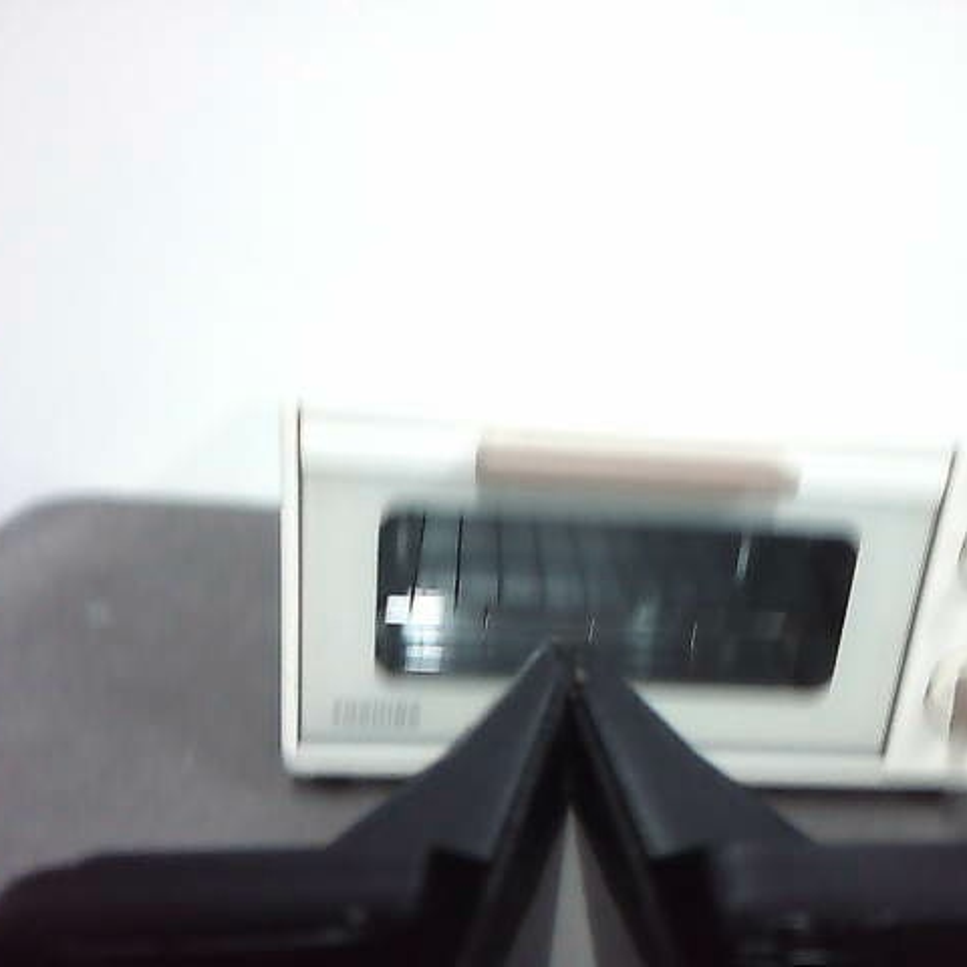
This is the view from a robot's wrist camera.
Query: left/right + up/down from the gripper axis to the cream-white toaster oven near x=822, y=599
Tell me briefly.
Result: Shift 11.9 cm to the right and 13.1 cm down.
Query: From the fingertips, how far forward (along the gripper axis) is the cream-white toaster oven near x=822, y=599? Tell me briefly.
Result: It's 28.0 cm.
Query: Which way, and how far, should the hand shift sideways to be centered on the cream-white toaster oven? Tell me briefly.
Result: Just about 11.9 cm to the right.
